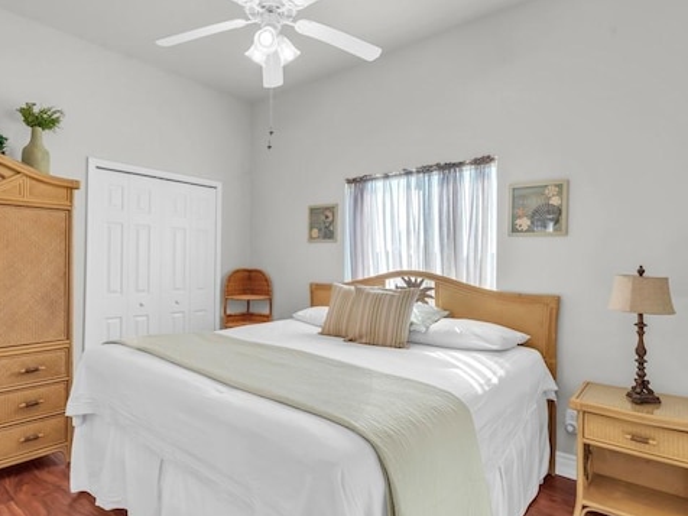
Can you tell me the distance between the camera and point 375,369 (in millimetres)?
2059

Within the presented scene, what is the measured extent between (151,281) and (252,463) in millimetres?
2730

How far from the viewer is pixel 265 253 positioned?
4.40m

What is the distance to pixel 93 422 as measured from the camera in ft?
7.26

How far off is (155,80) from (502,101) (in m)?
2.82

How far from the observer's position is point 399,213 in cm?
344

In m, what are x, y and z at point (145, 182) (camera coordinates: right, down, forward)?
(-1.69, -0.64, 3.61)

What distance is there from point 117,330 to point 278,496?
8.97 feet

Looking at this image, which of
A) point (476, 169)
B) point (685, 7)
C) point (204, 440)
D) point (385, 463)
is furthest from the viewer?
point (476, 169)

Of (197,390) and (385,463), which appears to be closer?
(385,463)

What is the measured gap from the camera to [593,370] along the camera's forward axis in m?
2.61

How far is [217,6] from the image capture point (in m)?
2.79

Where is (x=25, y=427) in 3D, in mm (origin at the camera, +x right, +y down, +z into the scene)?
(-1906, 1011, 2488)

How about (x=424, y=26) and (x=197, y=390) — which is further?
(x=424, y=26)

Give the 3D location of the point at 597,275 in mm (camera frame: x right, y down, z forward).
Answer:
(1450, 101, 2597)

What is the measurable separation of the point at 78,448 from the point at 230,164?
9.47 ft

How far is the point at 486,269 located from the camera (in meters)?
3.04

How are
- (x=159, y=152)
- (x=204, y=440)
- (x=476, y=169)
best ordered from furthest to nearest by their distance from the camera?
(x=159, y=152) → (x=476, y=169) → (x=204, y=440)

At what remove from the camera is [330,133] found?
3.86 m

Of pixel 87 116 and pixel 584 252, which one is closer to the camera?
pixel 584 252

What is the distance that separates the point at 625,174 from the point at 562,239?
0.47m

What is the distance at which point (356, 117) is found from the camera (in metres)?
3.69

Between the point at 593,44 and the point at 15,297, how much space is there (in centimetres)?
369
